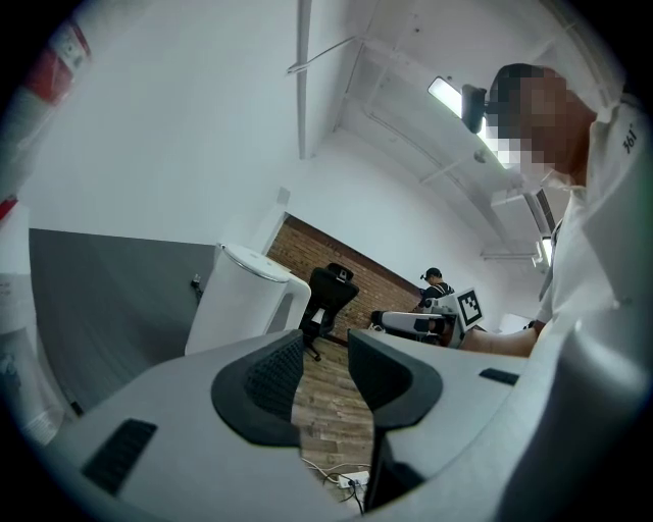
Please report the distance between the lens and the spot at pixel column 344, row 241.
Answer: 2.1 m.
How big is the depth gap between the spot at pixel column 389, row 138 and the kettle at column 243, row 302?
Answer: 1.6 m.
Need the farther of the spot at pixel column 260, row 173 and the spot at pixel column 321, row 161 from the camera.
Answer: The spot at pixel column 321, row 161.
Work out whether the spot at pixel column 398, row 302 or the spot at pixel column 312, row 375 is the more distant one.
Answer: The spot at pixel column 398, row 302.
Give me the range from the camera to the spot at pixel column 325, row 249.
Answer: 2.2 m.
